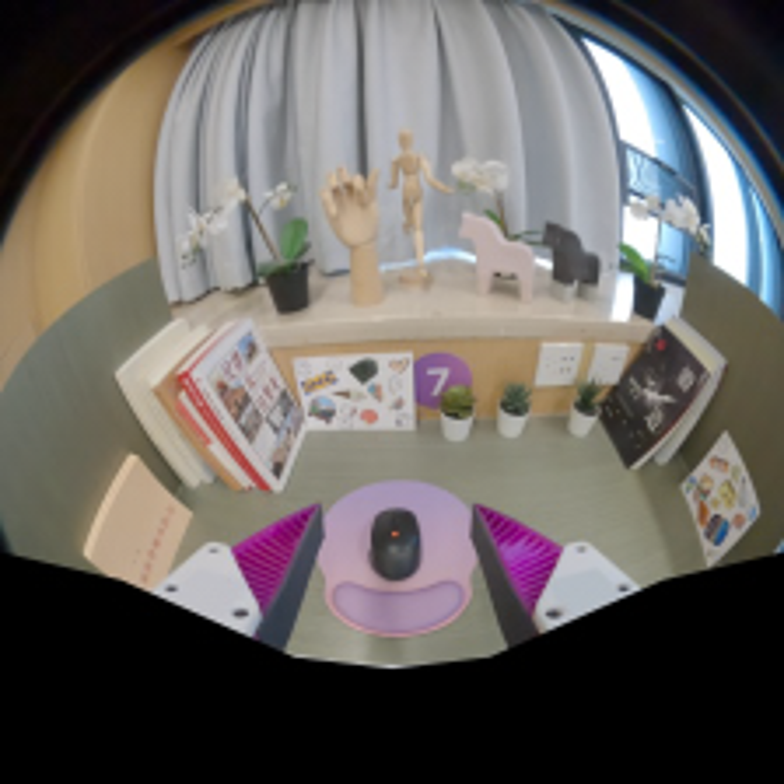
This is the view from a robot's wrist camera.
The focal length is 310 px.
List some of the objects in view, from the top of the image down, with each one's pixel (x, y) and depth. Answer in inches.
1. wooden mannequin figure: [411, 166]; 18.1 in
2. potted white orchid: [477, 176]; 17.6 in
3. wooden hand model: [348, 201]; 16.7 in
4. pink horse figurine: [495, 253]; 19.1 in
5. potted white orchid: [285, 274]; 19.2 in
6. book: [169, 344]; 16.8 in
7. white power socket: [558, 362]; 19.7 in
8. white power socket: [607, 362]; 19.3 in
9. book: [236, 383]; 16.4 in
10. sticker sheet: [362, 390]; 21.6 in
11. small potted succulent: [589, 393]; 18.9 in
12. small potted succulent: [456, 404]; 20.3 in
13. small potted succulent: [512, 411]; 20.4 in
14. black computer mouse: [393, 530]; 14.2 in
15. purple mouse pad: [428, 600]; 11.9 in

